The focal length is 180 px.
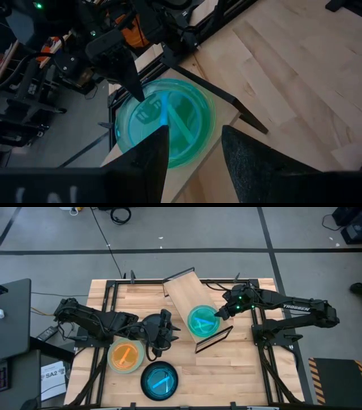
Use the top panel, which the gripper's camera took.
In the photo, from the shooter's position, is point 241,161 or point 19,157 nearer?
point 241,161

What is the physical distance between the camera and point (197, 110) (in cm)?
30.2

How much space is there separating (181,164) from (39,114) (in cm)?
453.6

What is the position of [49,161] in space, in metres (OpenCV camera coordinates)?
(-2.254, 0.992, 3.061)

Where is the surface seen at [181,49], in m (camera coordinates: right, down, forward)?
(-0.005, -0.179, 0.603)

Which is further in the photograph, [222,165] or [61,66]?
[222,165]

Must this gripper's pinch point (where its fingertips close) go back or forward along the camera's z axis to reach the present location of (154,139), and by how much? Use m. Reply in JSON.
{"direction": "back", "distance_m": 0.025}

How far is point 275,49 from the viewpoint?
43.7cm

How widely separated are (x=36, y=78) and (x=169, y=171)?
4.51 metres

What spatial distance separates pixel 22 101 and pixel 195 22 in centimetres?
367.9

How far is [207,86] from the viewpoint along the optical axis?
0.28 meters

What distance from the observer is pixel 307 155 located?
12.61 inches

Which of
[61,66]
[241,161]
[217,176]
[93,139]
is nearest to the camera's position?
[241,161]

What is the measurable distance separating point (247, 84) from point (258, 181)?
40.4 cm

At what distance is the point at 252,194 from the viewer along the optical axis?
0.07m

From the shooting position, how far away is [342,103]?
0.32 meters

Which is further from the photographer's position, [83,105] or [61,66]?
[83,105]

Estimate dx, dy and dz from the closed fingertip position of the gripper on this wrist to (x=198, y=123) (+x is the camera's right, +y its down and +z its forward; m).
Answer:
(0.016, 0.012, 0.185)

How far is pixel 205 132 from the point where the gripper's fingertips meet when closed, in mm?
179

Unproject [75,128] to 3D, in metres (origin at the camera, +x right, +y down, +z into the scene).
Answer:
(-1.743, 0.413, 2.970)

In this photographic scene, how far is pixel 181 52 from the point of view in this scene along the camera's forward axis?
0.61 m

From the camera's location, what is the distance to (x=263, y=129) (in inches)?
13.99

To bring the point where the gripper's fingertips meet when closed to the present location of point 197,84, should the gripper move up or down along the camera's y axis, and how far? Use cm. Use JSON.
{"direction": "up", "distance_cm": 5.1}

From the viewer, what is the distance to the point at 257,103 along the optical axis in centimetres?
41.1

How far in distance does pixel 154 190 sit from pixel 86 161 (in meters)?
2.76

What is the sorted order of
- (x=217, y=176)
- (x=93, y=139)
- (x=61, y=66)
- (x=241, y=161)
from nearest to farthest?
(x=241, y=161) → (x=61, y=66) → (x=217, y=176) → (x=93, y=139)

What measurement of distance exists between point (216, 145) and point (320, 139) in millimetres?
197
